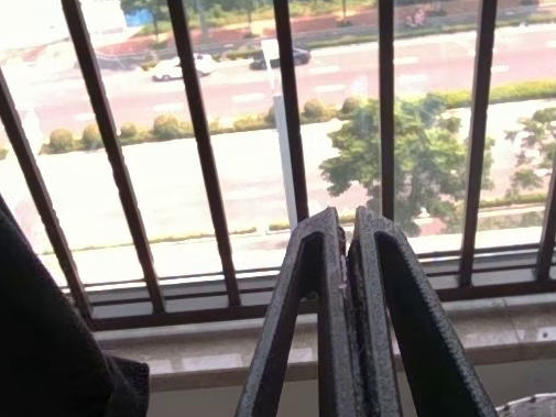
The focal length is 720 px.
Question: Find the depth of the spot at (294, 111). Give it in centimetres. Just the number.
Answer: 104.6

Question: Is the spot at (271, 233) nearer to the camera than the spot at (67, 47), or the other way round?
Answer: spot at (67, 47)

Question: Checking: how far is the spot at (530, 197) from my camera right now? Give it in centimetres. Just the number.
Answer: 114.5

